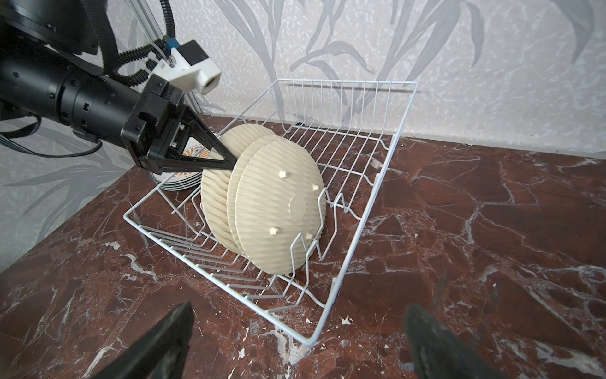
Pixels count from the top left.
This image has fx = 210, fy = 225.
distance gripper fingertips→the round woven plate seen at [262, 142], in millimeters?
The gap is 233 mm.

distance gripper fingertips→the pale textured plate seen at [276, 201], in millimeters?
The gap is 187 mm.

